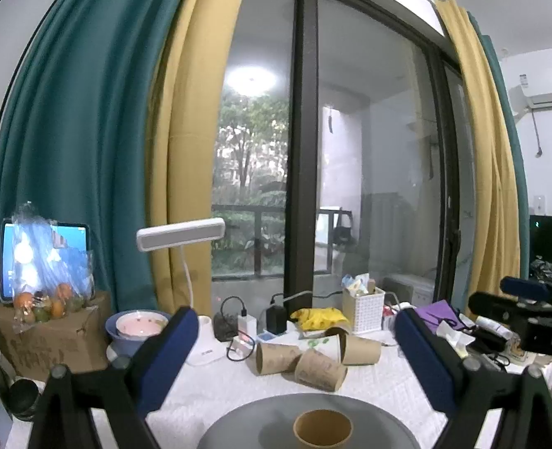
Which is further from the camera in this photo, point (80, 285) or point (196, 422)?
point (80, 285)

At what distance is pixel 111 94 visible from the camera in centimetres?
45.0

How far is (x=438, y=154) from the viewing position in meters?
1.109

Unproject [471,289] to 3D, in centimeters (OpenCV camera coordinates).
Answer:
(94.9, 30.6, 93.7)

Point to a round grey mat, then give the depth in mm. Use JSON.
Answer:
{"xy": [255, 448], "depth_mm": 253}

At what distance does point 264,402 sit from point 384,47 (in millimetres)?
1397

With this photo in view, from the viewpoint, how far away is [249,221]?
2.451 feet

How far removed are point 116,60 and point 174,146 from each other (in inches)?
11.98

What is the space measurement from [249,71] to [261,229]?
0.514 meters

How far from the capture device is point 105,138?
0.476 metres

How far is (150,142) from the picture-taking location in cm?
47.2

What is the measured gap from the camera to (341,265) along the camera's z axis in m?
0.855

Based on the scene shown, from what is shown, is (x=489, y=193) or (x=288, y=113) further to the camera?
(x=489, y=193)

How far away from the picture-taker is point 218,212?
70.6 cm

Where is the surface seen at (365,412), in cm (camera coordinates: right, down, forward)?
(14.6, 31.6, 32.0)

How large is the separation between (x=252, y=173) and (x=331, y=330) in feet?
1.599

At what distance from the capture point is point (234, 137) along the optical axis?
712 mm

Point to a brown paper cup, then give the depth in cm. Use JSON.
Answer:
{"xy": [322, 440], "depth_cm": 24.9}

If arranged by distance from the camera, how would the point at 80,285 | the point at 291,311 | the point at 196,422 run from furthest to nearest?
the point at 291,311, the point at 80,285, the point at 196,422
